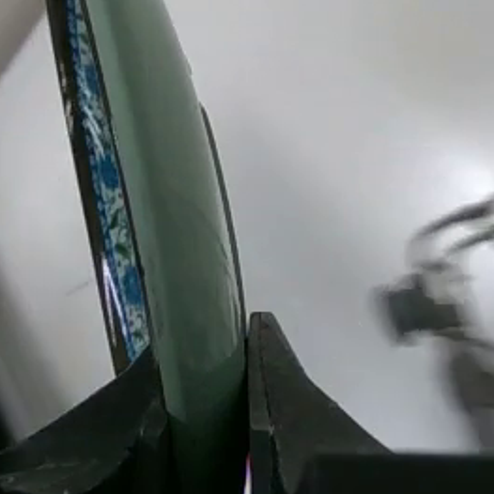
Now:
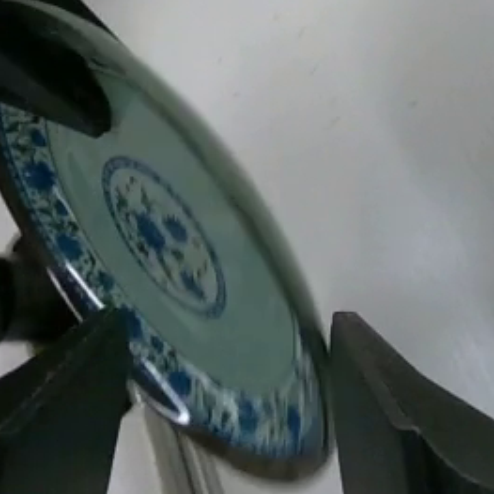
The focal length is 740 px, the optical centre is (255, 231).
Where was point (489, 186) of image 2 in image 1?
[278, 247]
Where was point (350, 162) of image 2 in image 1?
hidden
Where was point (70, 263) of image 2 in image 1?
moved
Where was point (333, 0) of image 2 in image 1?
hidden
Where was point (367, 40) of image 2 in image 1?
hidden
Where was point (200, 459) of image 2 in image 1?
out of view
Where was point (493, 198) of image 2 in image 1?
[282, 253]
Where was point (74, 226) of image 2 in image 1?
moved
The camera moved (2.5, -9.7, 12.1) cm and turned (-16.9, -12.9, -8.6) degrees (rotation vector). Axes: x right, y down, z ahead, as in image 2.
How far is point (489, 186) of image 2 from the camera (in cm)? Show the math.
In image 1: (278, 247)
Lens distortion: small
Without the rotation = (278, 247) rotated by (16.9, 12.9, 8.6) degrees = (468, 37)
Disparity in y = 37 - 186 = -149 px
Pixels from centre = 37 - 231 = -194 px
Depth = (focal length · move down - pixels from centre · move ahead) / disparity = (740 · (-9.7) - (-194) · 12.1) / (-149) = (-7178 - (-2347.4)) / (-149) = -4830.6 / (-149) = 32.4 cm
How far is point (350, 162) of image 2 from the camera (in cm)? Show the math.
In image 1: hidden, so can't triangulate
Estimated depth ≈ 38.6 cm
